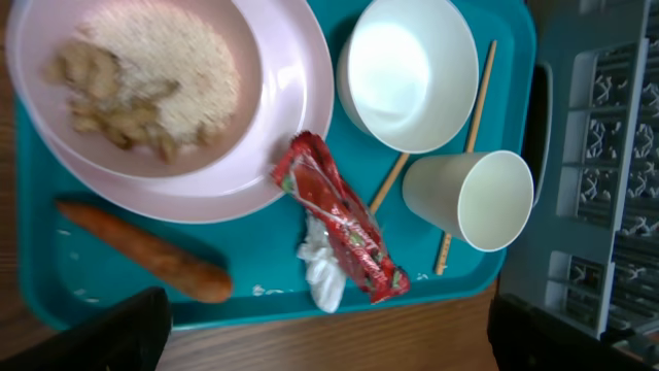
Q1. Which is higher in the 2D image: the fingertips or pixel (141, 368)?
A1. the fingertips

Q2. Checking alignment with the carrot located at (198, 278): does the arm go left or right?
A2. left

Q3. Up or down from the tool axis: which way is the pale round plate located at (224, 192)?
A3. down

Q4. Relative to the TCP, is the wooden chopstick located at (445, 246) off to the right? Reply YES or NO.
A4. YES

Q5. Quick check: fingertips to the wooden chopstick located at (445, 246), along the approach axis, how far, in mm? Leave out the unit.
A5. 207

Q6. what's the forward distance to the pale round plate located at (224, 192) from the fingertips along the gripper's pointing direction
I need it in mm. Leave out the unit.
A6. 149

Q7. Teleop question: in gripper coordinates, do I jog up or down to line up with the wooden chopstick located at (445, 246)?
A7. down

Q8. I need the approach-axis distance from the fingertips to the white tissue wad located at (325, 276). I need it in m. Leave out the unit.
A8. 0.135

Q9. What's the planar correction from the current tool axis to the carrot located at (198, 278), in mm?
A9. 90 left, then 84 down

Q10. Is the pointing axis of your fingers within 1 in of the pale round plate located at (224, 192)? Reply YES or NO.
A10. NO

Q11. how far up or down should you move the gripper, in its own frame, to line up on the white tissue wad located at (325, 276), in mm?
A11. 108 down

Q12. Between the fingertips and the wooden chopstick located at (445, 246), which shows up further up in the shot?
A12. the wooden chopstick located at (445, 246)

